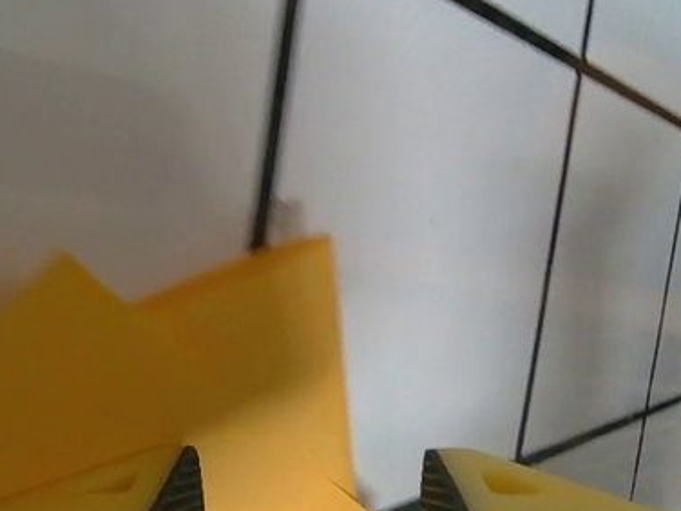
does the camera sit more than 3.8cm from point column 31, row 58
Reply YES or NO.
YES.
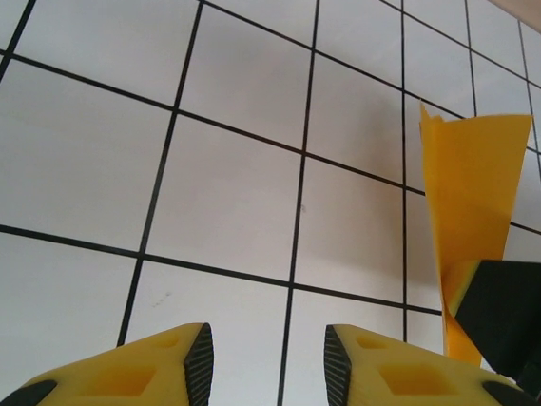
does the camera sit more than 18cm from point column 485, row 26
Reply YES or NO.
YES.
